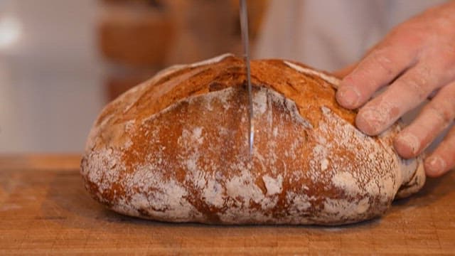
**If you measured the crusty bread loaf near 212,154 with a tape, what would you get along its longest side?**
26.0 centimeters

